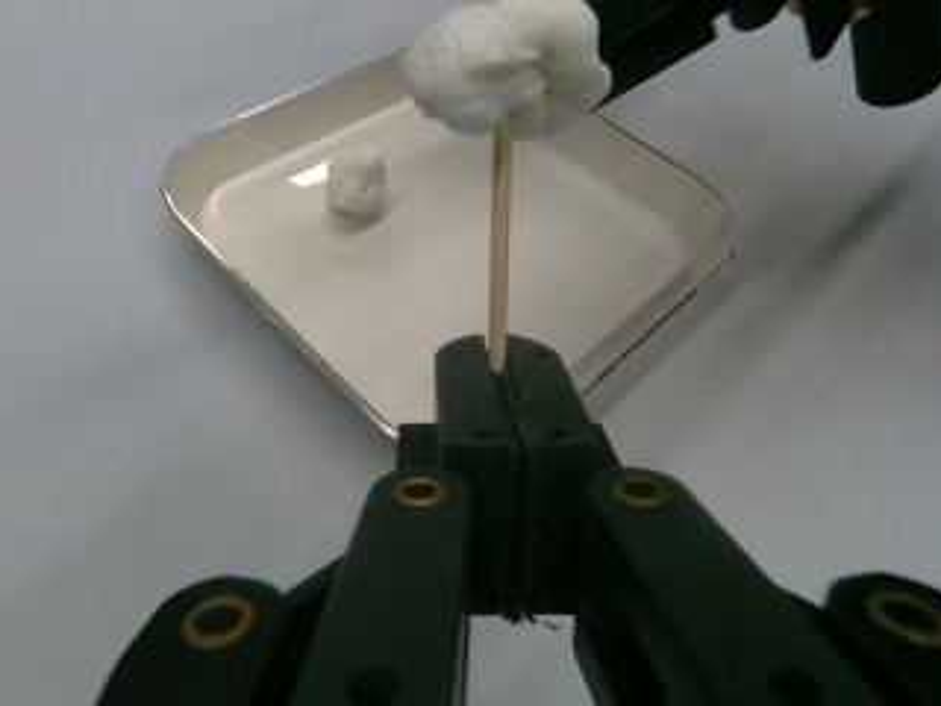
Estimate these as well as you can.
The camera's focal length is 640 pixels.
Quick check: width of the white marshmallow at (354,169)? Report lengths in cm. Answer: ~2.0 cm
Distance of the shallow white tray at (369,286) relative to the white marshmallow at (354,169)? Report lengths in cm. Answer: ~3.9 cm
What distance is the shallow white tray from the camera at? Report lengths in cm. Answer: ~20.4 cm
